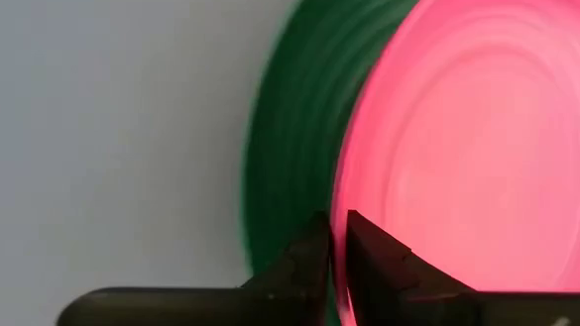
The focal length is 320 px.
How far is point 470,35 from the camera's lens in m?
0.122

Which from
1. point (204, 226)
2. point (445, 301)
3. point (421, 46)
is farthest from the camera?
point (204, 226)

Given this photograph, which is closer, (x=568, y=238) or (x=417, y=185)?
(x=417, y=185)

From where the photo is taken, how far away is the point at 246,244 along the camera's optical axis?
0.141 meters

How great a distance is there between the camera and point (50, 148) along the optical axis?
0.123 meters

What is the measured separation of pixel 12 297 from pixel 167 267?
0.054m

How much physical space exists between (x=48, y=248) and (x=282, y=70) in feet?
0.375

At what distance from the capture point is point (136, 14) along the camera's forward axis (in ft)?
0.421

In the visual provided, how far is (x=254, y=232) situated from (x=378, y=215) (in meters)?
0.053

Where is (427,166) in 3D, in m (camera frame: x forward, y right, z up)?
(0.127, 0.056, -0.002)

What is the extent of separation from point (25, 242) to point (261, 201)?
3.48 inches

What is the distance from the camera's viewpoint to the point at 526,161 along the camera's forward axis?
0.473 ft

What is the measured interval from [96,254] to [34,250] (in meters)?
0.021

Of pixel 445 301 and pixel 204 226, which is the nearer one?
pixel 445 301

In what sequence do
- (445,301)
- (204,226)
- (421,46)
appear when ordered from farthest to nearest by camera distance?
1. (204,226)
2. (421,46)
3. (445,301)

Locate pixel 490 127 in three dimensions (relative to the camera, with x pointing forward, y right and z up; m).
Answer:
(0.135, 0.087, 0.015)

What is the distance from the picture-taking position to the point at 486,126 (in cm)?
13.4

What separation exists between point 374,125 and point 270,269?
70mm

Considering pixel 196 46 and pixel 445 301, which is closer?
pixel 445 301

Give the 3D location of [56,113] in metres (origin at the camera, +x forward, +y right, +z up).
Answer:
(0.123, -0.087, 0.019)

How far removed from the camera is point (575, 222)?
0.157 meters

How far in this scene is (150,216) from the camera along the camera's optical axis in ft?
0.431

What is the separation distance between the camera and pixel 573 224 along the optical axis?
15.7 cm
